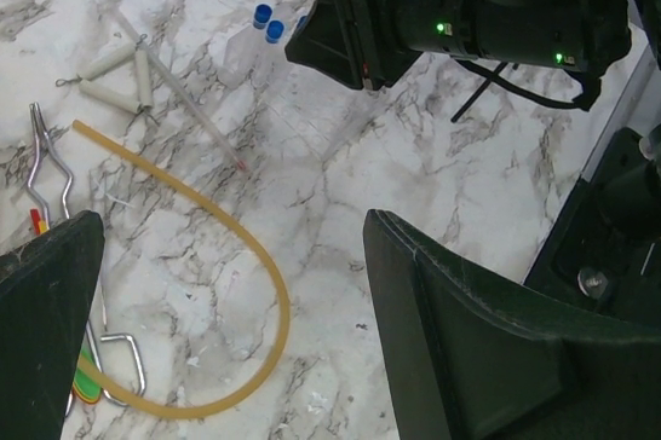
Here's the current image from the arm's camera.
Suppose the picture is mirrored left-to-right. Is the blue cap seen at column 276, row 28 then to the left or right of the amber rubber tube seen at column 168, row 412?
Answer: left
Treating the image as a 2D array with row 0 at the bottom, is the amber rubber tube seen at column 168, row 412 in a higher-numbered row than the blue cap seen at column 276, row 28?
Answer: no
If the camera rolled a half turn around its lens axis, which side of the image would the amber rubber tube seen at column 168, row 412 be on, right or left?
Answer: right
